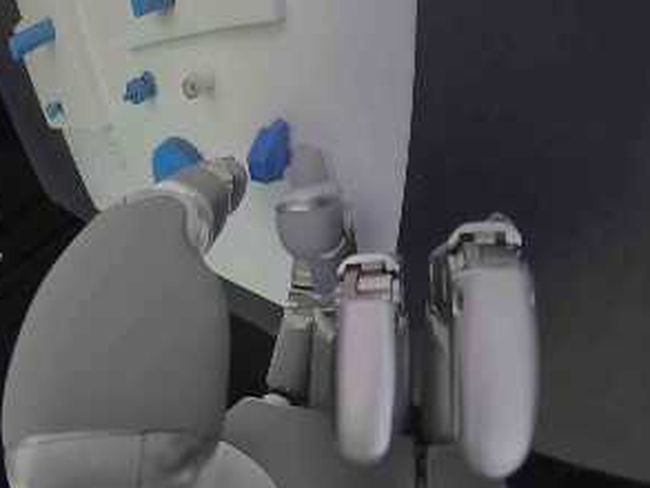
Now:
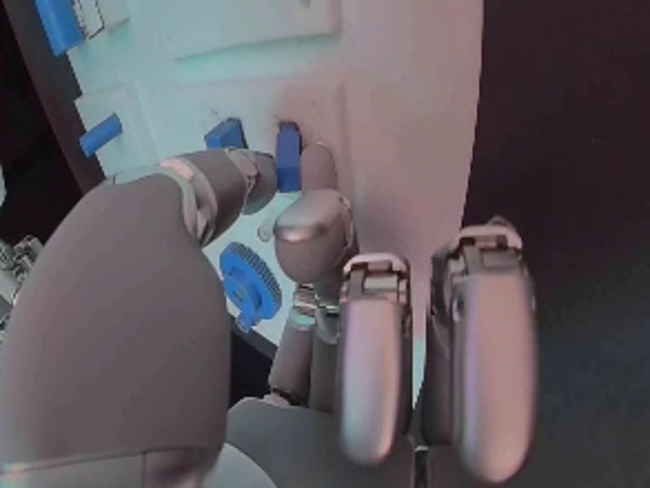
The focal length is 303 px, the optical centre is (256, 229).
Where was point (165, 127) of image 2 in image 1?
[95, 14]
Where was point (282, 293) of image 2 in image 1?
hidden
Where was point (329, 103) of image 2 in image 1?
out of view
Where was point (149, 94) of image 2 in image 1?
out of view
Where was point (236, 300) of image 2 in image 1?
hidden
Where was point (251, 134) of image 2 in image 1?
out of view
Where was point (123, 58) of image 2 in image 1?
out of view
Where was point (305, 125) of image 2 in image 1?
out of view
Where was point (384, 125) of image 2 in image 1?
out of view
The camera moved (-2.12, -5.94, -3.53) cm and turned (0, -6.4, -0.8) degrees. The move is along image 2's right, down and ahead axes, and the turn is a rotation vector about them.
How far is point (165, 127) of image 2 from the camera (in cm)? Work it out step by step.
Same point in image 1: (95, 14)
Lens distortion: too large to triangulate
Depth ≈ 21.9 cm
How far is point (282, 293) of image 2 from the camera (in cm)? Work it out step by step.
Same point in image 1: hidden, so can't triangulate
Depth ≈ 24.1 cm
